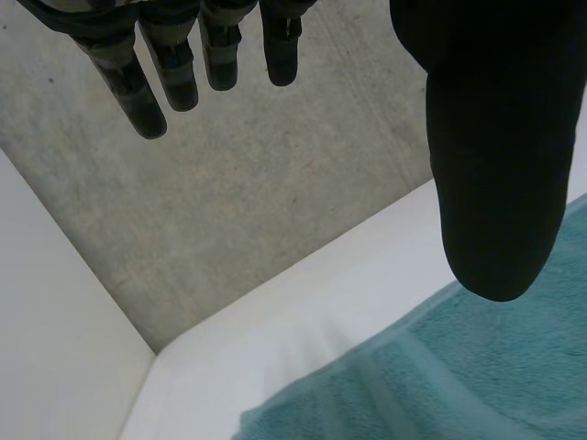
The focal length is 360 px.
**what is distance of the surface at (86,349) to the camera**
Around 47.7 cm.

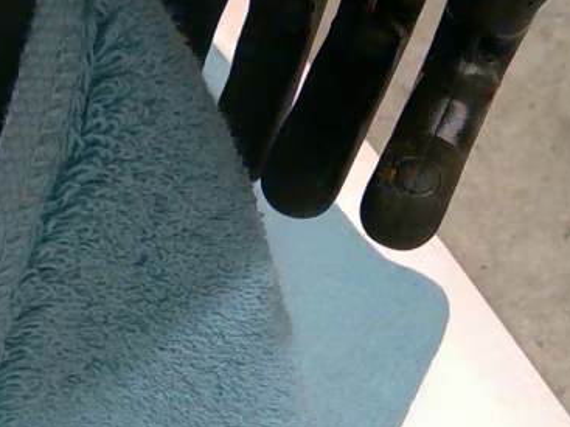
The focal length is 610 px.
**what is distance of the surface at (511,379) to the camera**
Around 58.0 cm.

